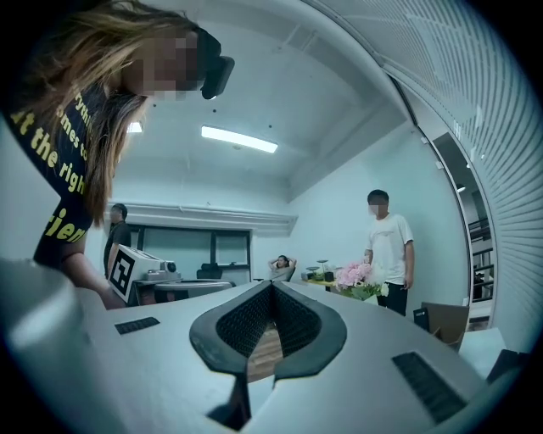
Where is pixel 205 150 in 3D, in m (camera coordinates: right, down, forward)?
(-1.440, -1.441, 2.422)

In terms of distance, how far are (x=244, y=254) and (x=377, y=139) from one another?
357.5cm

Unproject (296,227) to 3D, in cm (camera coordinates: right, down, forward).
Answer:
(61.8, 27.6, 321.6)

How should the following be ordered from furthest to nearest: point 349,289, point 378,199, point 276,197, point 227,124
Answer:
point 276,197, point 227,124, point 378,199, point 349,289

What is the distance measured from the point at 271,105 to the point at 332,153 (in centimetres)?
150.7

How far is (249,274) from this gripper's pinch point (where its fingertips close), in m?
3.238

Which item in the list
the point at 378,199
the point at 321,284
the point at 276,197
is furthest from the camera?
the point at 276,197

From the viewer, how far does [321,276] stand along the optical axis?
1725mm

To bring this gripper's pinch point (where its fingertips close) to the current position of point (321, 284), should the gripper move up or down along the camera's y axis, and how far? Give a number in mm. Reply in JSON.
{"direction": "down", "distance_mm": 854}

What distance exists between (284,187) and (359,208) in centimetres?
233.8

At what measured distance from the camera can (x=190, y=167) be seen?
8.542 feet

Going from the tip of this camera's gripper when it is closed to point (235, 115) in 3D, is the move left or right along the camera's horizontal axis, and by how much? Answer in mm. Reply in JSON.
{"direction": "left", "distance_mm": 642}

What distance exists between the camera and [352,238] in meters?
1.820

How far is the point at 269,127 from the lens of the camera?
2.200 m

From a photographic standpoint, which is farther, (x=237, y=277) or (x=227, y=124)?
(x=237, y=277)

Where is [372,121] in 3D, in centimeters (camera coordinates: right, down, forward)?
(166.8, -159.4, 152.2)

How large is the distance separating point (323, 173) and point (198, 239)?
10.262 feet

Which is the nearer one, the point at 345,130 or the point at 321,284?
the point at 321,284

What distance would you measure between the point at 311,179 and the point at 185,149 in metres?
2.930

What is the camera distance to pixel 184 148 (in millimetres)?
2267

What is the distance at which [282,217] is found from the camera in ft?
9.960

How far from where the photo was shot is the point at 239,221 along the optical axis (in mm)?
2812

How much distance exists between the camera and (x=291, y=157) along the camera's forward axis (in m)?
3.009

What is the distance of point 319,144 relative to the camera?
8.708 ft

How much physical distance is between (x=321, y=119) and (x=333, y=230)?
7.112ft

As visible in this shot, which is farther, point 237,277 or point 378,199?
point 237,277

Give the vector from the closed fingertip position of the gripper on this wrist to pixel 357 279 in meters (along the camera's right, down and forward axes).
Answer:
(0.249, 0.124, 0.197)
